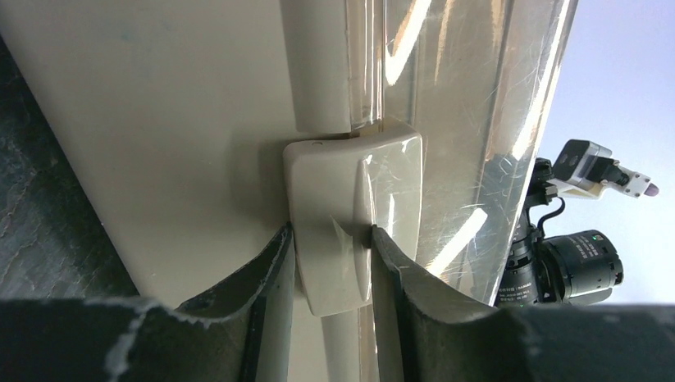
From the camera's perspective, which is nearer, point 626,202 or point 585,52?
point 585,52

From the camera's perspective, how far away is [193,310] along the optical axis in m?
0.07

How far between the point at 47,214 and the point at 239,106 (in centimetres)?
11.6

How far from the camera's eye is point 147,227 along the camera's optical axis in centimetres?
14.6

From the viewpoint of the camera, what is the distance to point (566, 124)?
659 mm

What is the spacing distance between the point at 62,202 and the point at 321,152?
0.461 feet

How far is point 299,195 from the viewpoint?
13.6 cm

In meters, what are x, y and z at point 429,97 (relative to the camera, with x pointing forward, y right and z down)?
(0.146, 0.038, -0.039)

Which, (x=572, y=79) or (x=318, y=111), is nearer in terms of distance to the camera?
(x=318, y=111)

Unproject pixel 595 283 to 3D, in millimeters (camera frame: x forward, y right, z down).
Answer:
(309, 228, 81)

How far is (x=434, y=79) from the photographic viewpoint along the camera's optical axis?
143mm

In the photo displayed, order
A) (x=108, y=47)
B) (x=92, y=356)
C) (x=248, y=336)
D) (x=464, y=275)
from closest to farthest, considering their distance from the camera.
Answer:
1. (x=92, y=356)
2. (x=248, y=336)
3. (x=108, y=47)
4. (x=464, y=275)

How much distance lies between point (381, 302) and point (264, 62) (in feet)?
0.29

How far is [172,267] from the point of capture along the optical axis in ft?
0.52

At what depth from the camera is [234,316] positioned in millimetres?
60

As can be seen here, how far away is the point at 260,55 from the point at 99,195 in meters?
0.08

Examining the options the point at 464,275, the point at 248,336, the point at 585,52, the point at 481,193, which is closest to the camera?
the point at 248,336

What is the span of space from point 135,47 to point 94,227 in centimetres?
13.0

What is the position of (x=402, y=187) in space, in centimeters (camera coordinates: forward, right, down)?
(14.6, 2.7, -0.2)

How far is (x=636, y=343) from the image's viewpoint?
0.104ft

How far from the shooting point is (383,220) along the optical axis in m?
0.15

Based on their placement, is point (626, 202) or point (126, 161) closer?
point (126, 161)

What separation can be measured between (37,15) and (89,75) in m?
0.02
